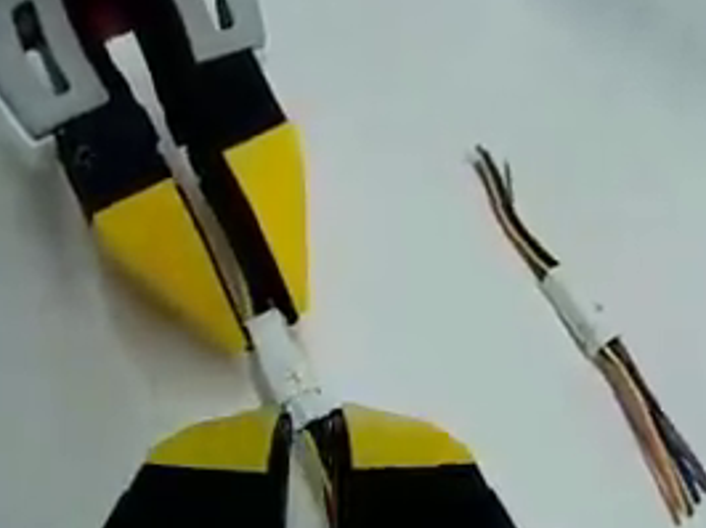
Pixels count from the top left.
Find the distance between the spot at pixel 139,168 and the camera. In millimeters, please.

123

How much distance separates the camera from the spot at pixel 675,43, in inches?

14

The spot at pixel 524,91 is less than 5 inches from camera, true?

no

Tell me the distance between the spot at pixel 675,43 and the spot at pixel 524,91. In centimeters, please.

20

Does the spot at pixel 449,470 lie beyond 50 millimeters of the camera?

yes

